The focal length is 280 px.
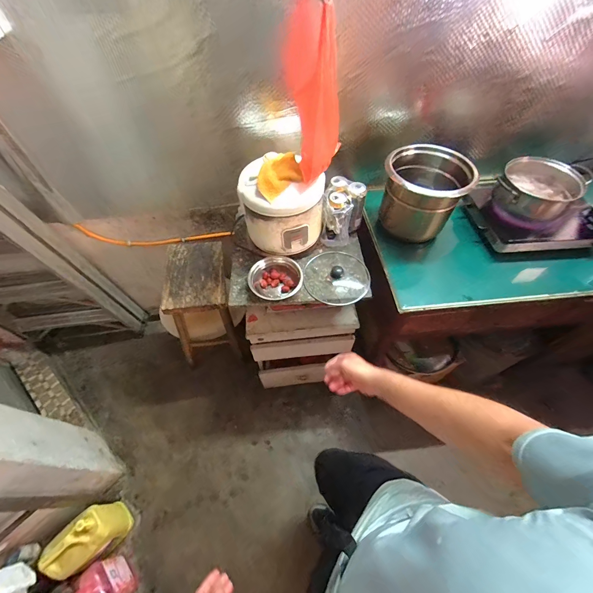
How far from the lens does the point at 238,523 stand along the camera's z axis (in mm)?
1229

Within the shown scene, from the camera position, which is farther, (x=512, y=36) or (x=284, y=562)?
(x=284, y=562)

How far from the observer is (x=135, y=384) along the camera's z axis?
1.60 metres

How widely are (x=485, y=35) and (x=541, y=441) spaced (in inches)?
44.51

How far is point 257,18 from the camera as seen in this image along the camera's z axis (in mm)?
739

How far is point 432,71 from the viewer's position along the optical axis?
3.084 feet

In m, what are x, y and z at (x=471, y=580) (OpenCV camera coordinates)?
(0.130, 0.210, 0.208)

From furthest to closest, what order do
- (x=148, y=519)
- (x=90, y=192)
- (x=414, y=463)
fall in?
(x=414, y=463) → (x=148, y=519) → (x=90, y=192)

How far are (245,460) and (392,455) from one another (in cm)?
74.2

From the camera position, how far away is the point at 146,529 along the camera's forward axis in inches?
48.18

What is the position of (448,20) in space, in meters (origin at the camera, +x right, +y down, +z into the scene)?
(0.436, -0.791, 0.805)

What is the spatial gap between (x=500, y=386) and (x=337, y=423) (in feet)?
3.03

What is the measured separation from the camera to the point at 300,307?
1.05 metres

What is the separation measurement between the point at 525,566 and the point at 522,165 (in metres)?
1.26

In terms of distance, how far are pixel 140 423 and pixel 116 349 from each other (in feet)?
1.67

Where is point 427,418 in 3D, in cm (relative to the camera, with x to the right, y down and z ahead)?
(22.3, 20.8, 47.8)

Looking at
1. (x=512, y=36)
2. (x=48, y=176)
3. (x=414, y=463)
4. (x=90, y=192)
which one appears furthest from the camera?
(x=414, y=463)

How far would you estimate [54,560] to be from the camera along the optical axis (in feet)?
3.15

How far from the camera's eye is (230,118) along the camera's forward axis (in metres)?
0.95

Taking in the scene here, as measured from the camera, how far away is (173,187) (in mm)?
1175

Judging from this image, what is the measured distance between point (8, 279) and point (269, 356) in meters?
1.37

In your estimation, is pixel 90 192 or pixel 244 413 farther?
pixel 244 413
